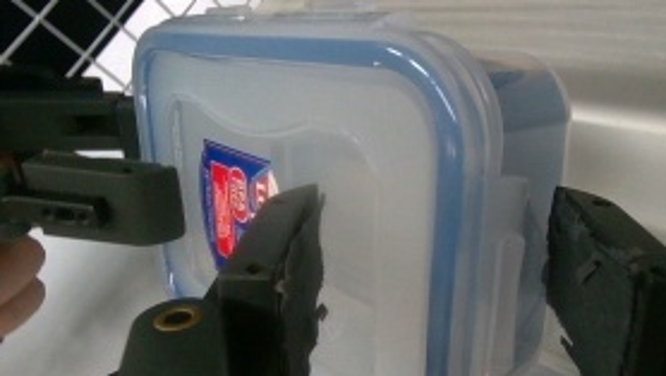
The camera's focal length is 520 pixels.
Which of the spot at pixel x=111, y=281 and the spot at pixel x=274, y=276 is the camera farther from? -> spot at pixel x=111, y=281
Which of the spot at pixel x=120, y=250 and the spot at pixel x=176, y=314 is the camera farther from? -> spot at pixel x=120, y=250
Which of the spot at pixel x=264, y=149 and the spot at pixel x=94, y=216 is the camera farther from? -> spot at pixel x=94, y=216
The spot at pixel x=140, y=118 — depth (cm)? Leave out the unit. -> 18.0
